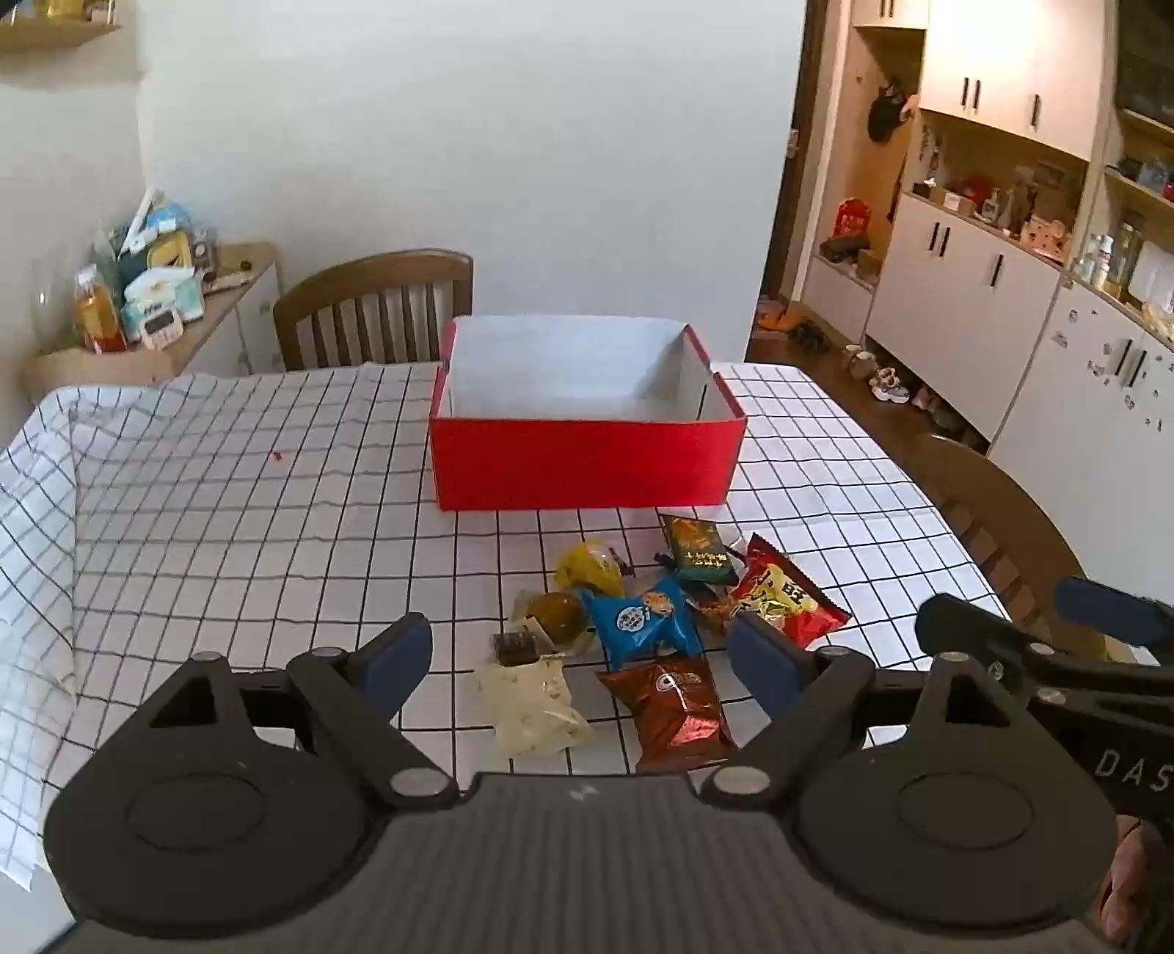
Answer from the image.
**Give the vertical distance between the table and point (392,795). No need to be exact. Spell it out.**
twelve inches

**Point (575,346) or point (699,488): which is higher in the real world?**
point (575,346)

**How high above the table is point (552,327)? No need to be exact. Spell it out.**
four inches

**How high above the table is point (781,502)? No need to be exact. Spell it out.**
zero inches

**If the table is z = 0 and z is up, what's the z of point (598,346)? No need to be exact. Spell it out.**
three inches

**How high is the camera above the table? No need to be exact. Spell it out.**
fourteen inches

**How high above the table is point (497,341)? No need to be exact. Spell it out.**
three inches

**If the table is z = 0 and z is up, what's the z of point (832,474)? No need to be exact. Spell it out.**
zero inches

